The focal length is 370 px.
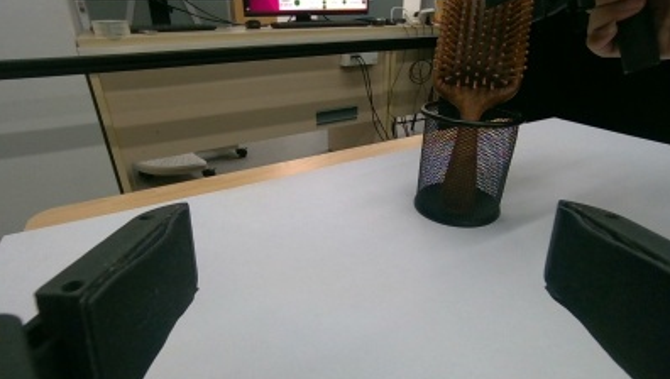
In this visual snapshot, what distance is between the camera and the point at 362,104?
170.4cm

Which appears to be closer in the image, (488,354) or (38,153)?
(488,354)

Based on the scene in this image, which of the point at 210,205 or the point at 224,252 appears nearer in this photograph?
the point at 224,252

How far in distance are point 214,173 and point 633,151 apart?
1760 mm

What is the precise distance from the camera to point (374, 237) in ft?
1.057

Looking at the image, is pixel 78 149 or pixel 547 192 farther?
pixel 78 149

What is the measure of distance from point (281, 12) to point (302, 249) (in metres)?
1.625

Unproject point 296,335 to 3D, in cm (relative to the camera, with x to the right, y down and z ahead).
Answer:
(-2.3, 9.0, 22.3)

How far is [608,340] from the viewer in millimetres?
73

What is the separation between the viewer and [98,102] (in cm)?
118.4

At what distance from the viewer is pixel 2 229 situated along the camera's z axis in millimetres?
1145

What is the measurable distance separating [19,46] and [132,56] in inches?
14.69

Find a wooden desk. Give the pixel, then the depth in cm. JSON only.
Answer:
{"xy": [251, 92], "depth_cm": 143.7}

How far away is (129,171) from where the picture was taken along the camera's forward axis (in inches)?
53.02

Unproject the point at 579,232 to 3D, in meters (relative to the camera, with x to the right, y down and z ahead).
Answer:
(0.052, 0.009, 0.078)

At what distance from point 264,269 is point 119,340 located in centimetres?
22.6

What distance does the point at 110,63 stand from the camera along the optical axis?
2.979 ft

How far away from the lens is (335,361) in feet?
0.679
